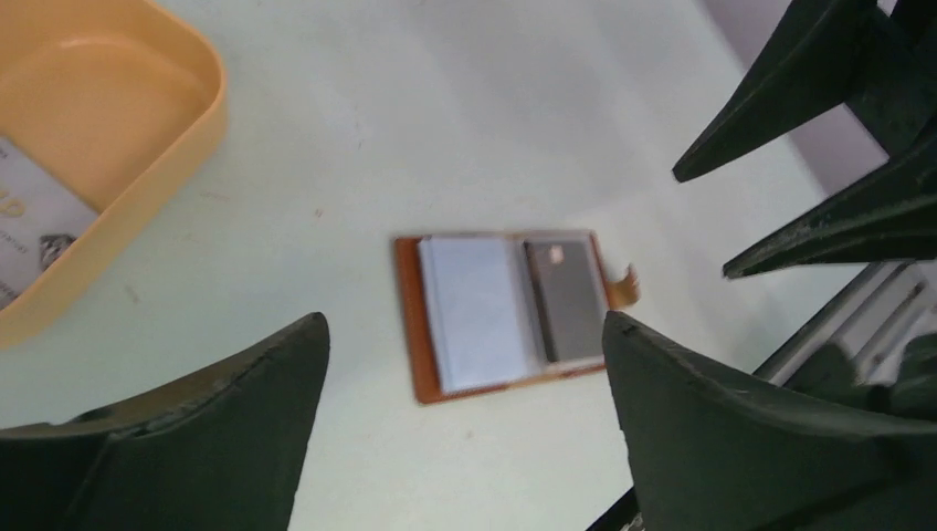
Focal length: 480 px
The separation between the fingertips and the pale grey VIP credit card at [46, 216] measures 23.0cm.
Distance from the fingertips to the orange-yellow oval plastic tray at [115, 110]: 25.0cm.
